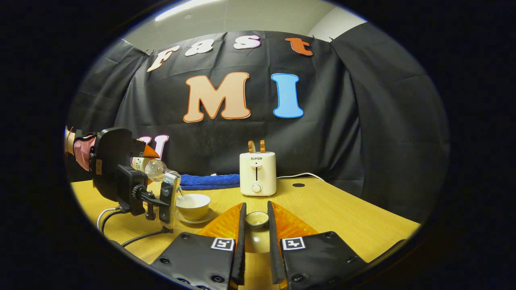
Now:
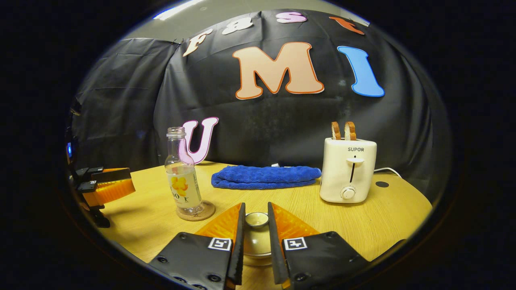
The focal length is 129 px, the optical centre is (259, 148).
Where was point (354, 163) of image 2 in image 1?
[256, 167]
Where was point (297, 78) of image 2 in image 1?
[230, 106]
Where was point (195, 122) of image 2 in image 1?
[149, 138]
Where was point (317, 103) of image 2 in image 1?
[244, 125]
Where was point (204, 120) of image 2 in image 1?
[157, 137]
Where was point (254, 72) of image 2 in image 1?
[199, 99]
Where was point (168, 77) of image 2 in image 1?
[130, 91]
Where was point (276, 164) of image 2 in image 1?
[214, 174]
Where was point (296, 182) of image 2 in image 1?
[226, 184]
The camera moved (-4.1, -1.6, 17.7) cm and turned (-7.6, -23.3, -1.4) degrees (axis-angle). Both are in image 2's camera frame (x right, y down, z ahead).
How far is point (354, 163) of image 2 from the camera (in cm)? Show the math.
Match in image 1: (256, 167)
Lens distortion: too large to triangulate
Estimated depth ≈ 22.1 cm
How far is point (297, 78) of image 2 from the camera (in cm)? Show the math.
Match in image 1: (230, 106)
Lens distortion: too large to triangulate
Estimated depth ≈ 46.1 cm
